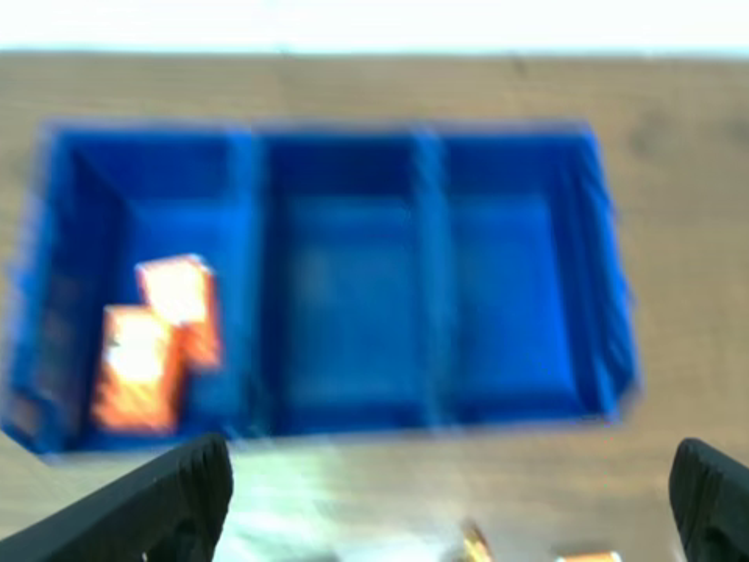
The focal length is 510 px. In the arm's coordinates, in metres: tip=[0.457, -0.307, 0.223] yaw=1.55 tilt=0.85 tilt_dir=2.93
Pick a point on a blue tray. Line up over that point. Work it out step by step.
Blue tray: at (607, 297)
Where the gripper would land: (382, 471)
Gap right in the image ≈ 0.112 m
Gap up in the image ≈ 0.093 m
Image right, in the arm's axes = (cos(yaw), sin(yaw)) = (cos(1.55), sin(1.55)) = (0.021, 1.000)
Image up, in the arm's axes = (-sin(yaw), cos(yaw)) = (-1.000, 0.021)
Move = gap right · image right + gap up · image up = 0.112 · (0.021, 1.000) + 0.093 · (-1.000, 0.021) = (-0.091, 0.114) m
New position = tip + move = (0.457, -0.307) + (-0.091, 0.114) = (0.366, -0.193) m
Distance to move = √((-0.091)² + 0.114²) = 0.146 m
Already lined up (within 0.02 m)? 0.146 ≥ 0.02, so no
